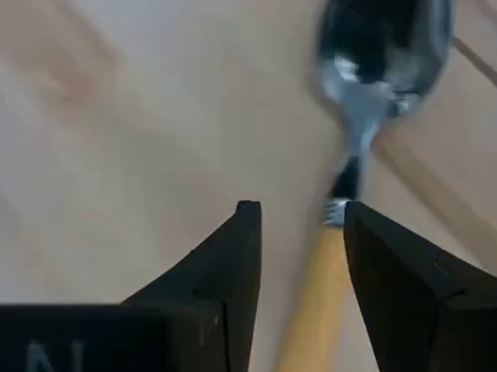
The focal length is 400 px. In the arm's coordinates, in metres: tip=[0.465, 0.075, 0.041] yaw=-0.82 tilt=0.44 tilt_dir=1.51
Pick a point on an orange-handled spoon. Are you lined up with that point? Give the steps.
Orange-handled spoon: at (380, 36)
Going straight down, the gripper lands at: (332, 201)
Error right in the image ≈ 0.016 m
Error up in the image ≈ 0.056 m
Image right, in the arm's axes = (cos(yaw), sin(yaw)) = (cos(-0.82), sin(-0.82)) = (0.682, -0.731)
Image up, in the arm's axes = (-sin(yaw), cos(yaw)) = (0.731, 0.682)
Move = error right × image right + error up × image up = 0.016 × (0.682, -0.731) + 0.056 × (0.731, 0.682) = (0.052, 0.026) m
New position = tip + move = (0.465, 0.075) + (0.052, 0.026) = (0.517, 0.101) m
Length of the move = √(0.052² + 0.026²) = 0.058 m
Lined up (within 0.02 m)? 0.058 ≥ 0.02, so no
